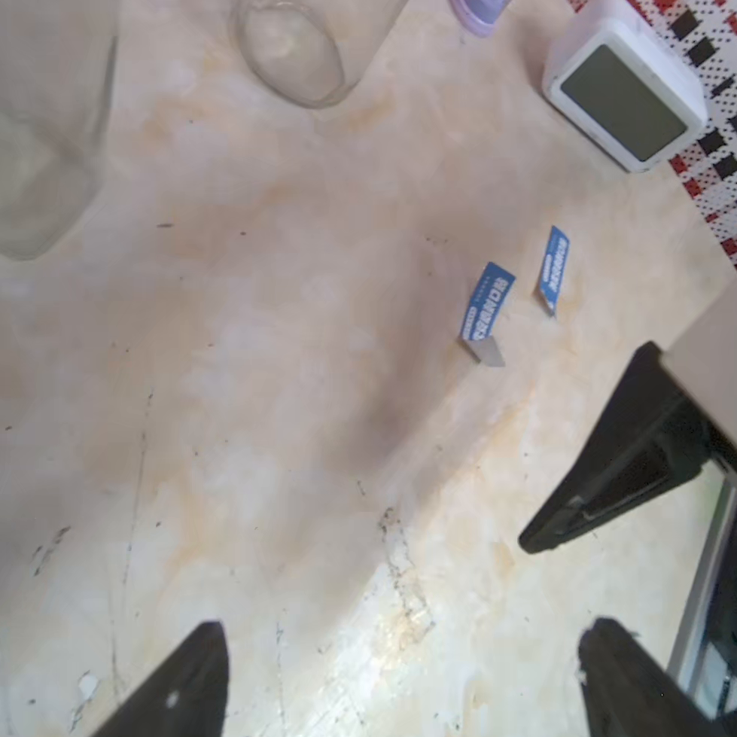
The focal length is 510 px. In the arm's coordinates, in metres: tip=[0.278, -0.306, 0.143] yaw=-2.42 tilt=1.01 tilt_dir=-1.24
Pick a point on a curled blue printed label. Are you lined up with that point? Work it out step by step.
Curled blue printed label: pixel (555, 262)
Spot straight below the gripper: (232, 629)
Error right in the image ≈ 0.202 m
Error up in the image ≈ 0.227 m
Image right, in the arm's axes = (cos(yaw), sin(yaw)) = (cos(-2.42), sin(-2.42)) = (-0.751, -0.661)
Image up, in the arm's axes = (-sin(yaw), cos(yaw)) = (0.661, -0.751)
Move = error right · image right + error up · image up = 0.202 · (-0.751, -0.661) + 0.227 · (0.661, -0.751) = (-0.002, -0.304) m
New position = tip + move = (0.278, -0.306) + (-0.002, -0.304) = (0.276, -0.610) m
Distance to move = √((-0.002)² + (-0.304)²) = 0.304 m
Lined up (within 0.02 m)? 0.304 ≥ 0.02, so no
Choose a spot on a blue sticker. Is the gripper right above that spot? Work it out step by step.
Blue sticker: pixel (489, 293)
Spot straight below the gripper: (232, 629)
Error right in the image ≈ 0.133 m
Error up in the image ≈ 0.177 m
Image right, in the arm's axes = (cos(yaw), sin(yaw)) = (cos(-2.42), sin(-2.42)) = (-0.751, -0.661)
Image up, in the arm's axes = (-sin(yaw), cos(yaw)) = (0.661, -0.751)
Move = error right · image right + error up · image up = 0.133 · (-0.751, -0.661) + 0.177 · (0.661, -0.751) = (0.017, -0.221) m
New position = tip + move = (0.278, -0.306) + (0.017, -0.221) = (0.295, -0.527) m
Distance to move = √(0.017² + (-0.221)²) = 0.222 m
Lined up (within 0.02 m)? 0.222 ≥ 0.02, so no
